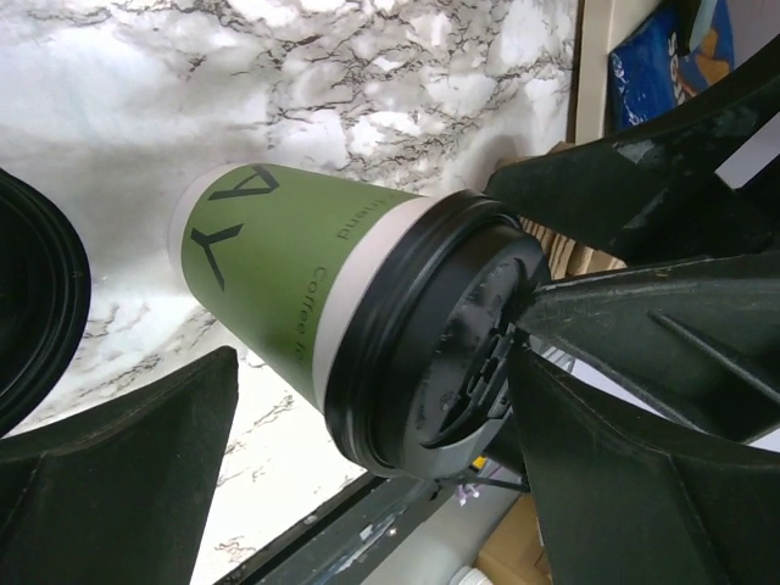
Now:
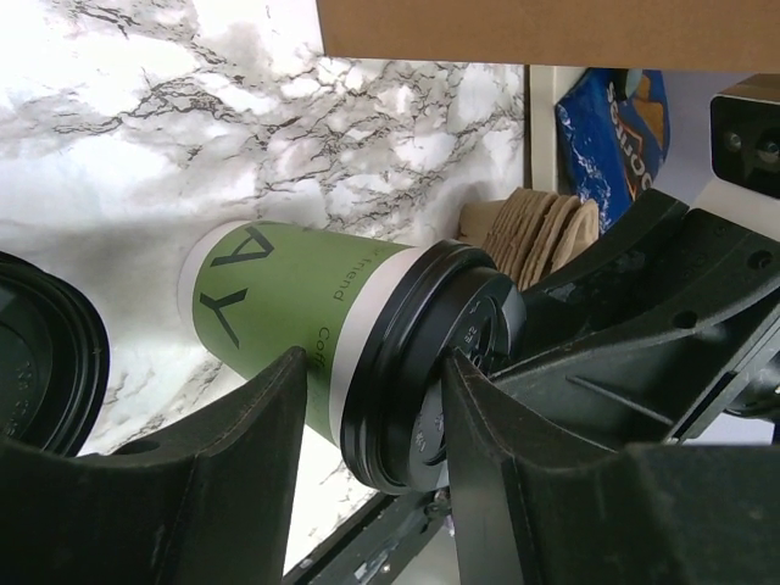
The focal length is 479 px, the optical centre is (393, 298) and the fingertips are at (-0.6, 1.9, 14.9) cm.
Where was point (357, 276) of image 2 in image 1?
[362, 221]
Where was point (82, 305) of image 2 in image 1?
[59, 223]
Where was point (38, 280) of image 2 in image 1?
[12, 190]
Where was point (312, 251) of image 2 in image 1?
[318, 192]
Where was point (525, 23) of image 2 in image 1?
out of view
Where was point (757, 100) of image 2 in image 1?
out of view
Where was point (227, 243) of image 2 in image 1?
[230, 176]
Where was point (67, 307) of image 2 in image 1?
[43, 224]
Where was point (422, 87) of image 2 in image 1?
[461, 17]
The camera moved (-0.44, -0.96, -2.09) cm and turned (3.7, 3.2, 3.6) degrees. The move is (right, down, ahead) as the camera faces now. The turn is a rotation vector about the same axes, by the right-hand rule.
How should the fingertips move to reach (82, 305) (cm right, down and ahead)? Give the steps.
Match in image 1: (59, 223)
Lens distortion: small
With the camera's turn undone = (59, 223) rotated by (-3.7, -3.2, -3.6) degrees = (17, 275)
Parallax in x = 17 − 82 = -65 px
Pixels from centre = 17 − 393 = -376 px
Depth = (focal length × move right − pixels from centre × move ahead) ÷ parallax = (479 × (-0.44) − (-376) × (-2.09)) ÷ (-65) = (-210.76 − 785.84) ÷ (-65) = -996.6 ÷ (-65) = 15.3 cm
Right of the camera ≈ -10.1 cm
Down from the camera ≈ 0.2 cm
From the fingertips = (right, down, depth) − fingertips = (-10.1, 0.2, 15.3) − (-0.6, 1.9, 14.9) = (-9.5, -1.7, 0.4) cm
Would closing now pinch that exact spot? no
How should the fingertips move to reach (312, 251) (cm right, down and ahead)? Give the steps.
Match in image 1: (318, 192)
Lens distortion: small
With the camera's turn undone = (318, 192) rotated by (-3.7, -3.2, -3.6) degrees = (286, 229)
Parallax in x = 286 − 312 = -26 px
Pixels from centre = 286 − 393 = -107 px
Depth = (focal length × move right − pixels from centre × move ahead) ÷ parallax = (479 × (-0.44) − (-107) × (-2.09)) ÷ (-26) = (-210.76 − 223.63) ÷ (-26) = -434.39 ÷ (-26) = 16.7 cm
Right of the camera = (x − centre x) × depth ÷ focal length = (312 − 393) × 16.7 ÷ 479 = -2.8 cm
Down from the camera = (y − centre y) × depth ÷ focal length = (251 − 298) × 16.7 ÷ 479 = -1.6 cm
From the fingertips = (right, down, depth) − fingertips = (-2.8, -1.6, 16.7) − (-0.6, 1.9, 14.9) = (-2.2, -3.5, 1.8) cm
Would closing now pinch that exact spot? no
